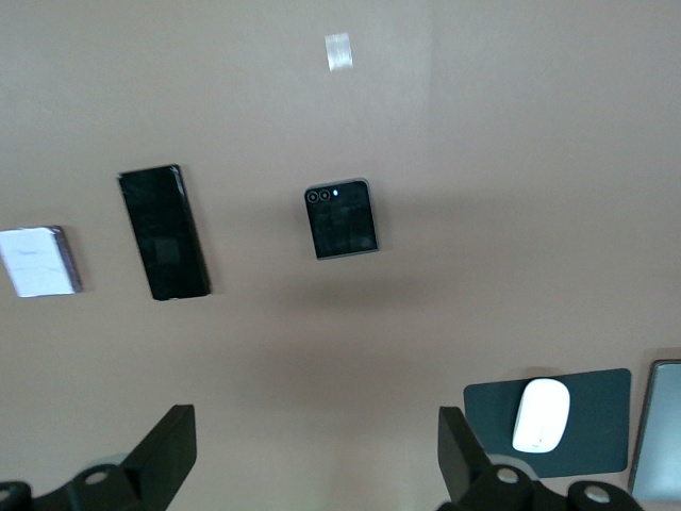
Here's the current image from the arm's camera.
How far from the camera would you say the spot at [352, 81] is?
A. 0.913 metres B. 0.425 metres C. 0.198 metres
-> B
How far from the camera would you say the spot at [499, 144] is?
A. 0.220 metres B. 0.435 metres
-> B
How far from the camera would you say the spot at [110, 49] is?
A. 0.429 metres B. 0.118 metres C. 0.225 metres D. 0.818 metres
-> A
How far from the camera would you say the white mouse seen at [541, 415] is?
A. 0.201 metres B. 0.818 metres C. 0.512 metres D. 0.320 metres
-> C
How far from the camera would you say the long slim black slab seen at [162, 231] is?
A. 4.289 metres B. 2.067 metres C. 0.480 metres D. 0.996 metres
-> C
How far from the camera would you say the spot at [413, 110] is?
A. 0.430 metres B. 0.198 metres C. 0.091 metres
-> A
